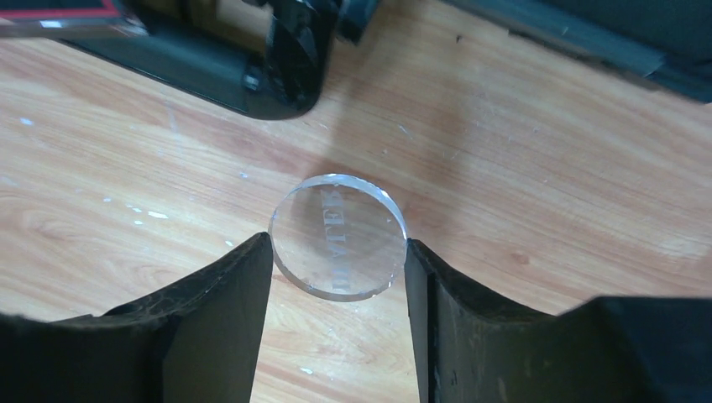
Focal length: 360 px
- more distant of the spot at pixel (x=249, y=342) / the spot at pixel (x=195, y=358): the spot at pixel (x=249, y=342)
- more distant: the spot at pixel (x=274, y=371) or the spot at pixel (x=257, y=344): the spot at pixel (x=274, y=371)
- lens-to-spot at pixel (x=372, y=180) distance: 0.16 metres
